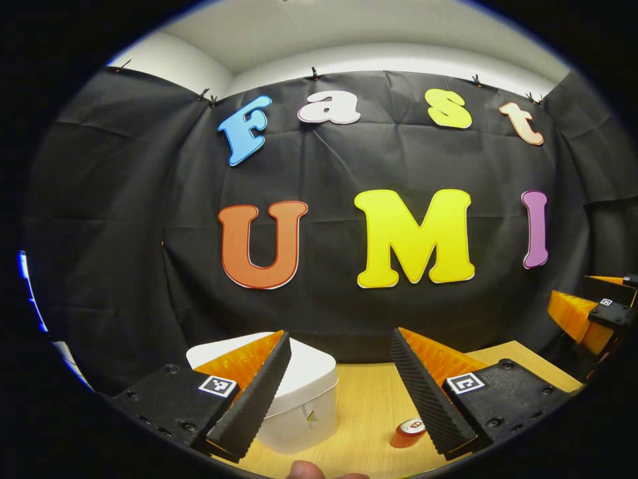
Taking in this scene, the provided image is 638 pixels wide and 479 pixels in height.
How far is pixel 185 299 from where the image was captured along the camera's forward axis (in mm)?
650

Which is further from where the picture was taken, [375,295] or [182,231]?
[182,231]

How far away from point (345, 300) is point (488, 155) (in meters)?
0.708

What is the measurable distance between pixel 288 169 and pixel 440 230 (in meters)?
0.496

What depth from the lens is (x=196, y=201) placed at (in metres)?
0.678

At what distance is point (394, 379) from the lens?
1.609 ft

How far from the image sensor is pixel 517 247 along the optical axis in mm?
434

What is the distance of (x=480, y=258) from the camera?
0.464 meters

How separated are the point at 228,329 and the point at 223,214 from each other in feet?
1.432

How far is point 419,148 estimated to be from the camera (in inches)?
21.81

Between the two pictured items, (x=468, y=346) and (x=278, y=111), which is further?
(x=278, y=111)

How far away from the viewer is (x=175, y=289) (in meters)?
0.649

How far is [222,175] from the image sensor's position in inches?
26.94

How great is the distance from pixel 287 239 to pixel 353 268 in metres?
0.206

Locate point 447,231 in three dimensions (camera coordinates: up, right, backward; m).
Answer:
(0.027, 0.347, -0.501)

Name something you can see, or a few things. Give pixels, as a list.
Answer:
- pop can [409,432]
- white garbage bin [309,416]

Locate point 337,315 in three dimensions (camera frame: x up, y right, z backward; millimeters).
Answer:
(-239, 49, -553)

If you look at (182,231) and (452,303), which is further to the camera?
(182,231)
